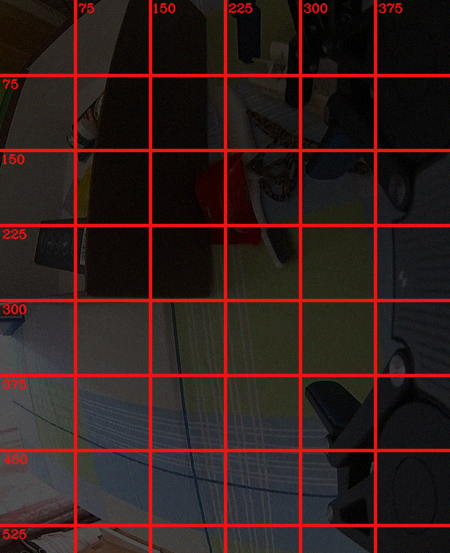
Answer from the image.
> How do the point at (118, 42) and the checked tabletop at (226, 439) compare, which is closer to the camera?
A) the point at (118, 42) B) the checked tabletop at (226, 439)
A)
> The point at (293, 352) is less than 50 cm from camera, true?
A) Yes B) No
A)
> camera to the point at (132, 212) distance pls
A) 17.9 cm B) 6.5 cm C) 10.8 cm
A)
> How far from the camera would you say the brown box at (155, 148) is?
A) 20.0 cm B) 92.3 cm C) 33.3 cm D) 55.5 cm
A)
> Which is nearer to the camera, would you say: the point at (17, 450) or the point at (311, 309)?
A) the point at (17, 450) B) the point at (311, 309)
B)
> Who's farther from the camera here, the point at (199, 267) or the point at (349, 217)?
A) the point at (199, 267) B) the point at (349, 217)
A)
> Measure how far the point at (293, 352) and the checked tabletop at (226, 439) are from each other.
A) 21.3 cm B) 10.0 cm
B)
